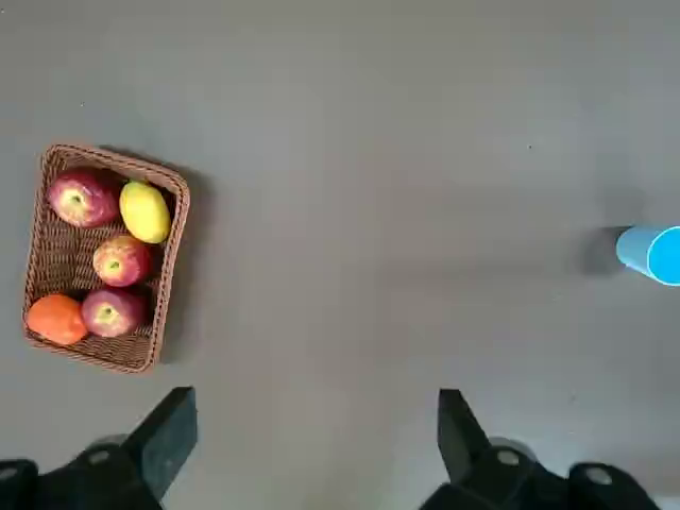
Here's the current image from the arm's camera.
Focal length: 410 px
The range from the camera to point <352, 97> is 22in.
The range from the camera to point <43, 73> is 22in.
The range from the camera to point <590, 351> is 25in.
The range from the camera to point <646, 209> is 23in.
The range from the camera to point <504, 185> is 23in.
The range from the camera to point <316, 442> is 26in.
